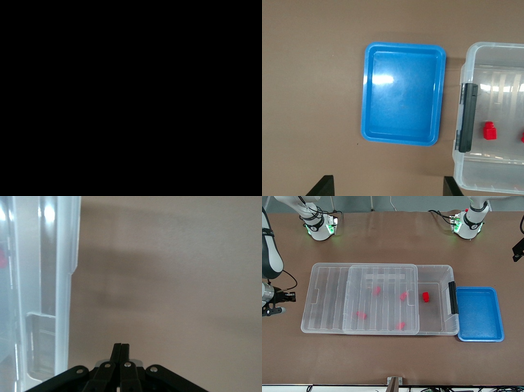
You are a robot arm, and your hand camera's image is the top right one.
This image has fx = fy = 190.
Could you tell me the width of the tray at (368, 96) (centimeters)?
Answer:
26.4 centimeters.
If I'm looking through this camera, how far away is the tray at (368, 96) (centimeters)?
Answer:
63.6 centimeters.
